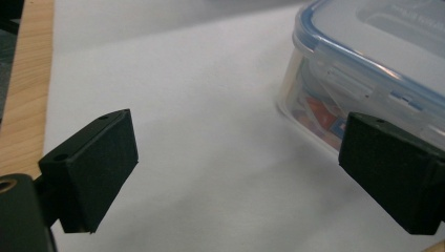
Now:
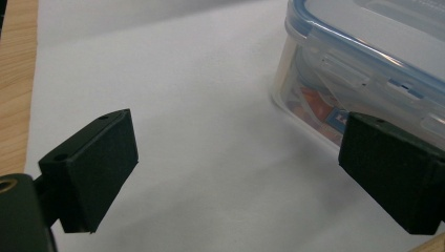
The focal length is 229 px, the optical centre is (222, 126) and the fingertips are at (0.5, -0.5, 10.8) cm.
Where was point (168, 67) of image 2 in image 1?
[177, 75]
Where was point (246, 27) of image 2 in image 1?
[253, 38]
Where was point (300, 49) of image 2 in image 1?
[306, 62]
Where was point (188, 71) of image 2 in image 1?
[196, 79]
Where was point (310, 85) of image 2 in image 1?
[315, 95]
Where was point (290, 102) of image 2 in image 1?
[295, 110]
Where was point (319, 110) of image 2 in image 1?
[323, 119]
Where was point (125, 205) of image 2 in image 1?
[129, 205]
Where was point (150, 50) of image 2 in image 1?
[160, 58]
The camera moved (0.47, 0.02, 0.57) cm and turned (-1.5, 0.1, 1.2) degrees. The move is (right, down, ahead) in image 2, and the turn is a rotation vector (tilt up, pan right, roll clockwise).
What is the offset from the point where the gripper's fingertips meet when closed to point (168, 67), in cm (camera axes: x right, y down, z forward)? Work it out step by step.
Same point in image 1: (177, 75)
Lens distortion: small
With the camera's turn undone = (177, 75) rotated by (1.5, -0.1, -1.2) degrees = (175, 70)
Parallax in x = 175 − 168 = 7 px, too small to triangulate
Estimated depth ≈ 17.2 cm
Right of the camera = (x − centre x) × depth ÷ focal length = (168 − 222) × 17.2 ÷ 229 = -4.1 cm
Down from the camera = (y − centre y) × depth ÷ focal length = (67 − 126) × 17.2 ÷ 229 = -4.4 cm
Offset = (right, down, depth) − fingertips = (-4.1, -4.4, 17.2) − (0.5, -0.5, 10.8) = (-4.6, -3.9, 6.4) cm
Would the fingertips close on that exact spot? no
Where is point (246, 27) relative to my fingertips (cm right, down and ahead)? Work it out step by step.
Same point in image 1: (253, 38)
Lens distortion: small
With the camera's turn undone = (253, 38) rotated by (1.5, -0.1, -1.2) degrees = (251, 30)
Parallax in x = 251 − 246 = 5 px, too small to triangulate
Estimated depth ≈ 20.0 cm
Right of the camera = (x − centre x) × depth ÷ focal length = (246 − 222) × 20.0 ÷ 229 = 2.1 cm
Down from the camera = (y − centre y) × depth ÷ focal length = (27 − 126) × 20.0 ÷ 229 = -8.6 cm
Offset = (right, down, depth) − fingertips = (2.1, -8.6, 20.0) − (0.5, -0.5, 10.8) = (1.6, -8.1, 9.2) cm
Would the fingertips close on that exact spot? no
